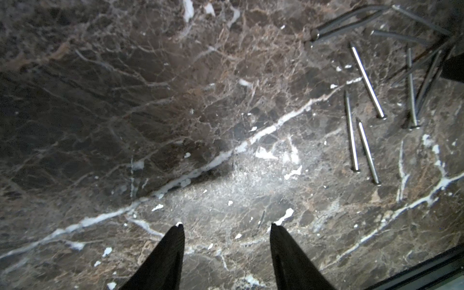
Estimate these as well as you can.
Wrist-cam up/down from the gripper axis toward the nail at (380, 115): up
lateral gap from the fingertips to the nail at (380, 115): right: 14.2 centimeters
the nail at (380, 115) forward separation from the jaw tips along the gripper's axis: 8.2 centimeters
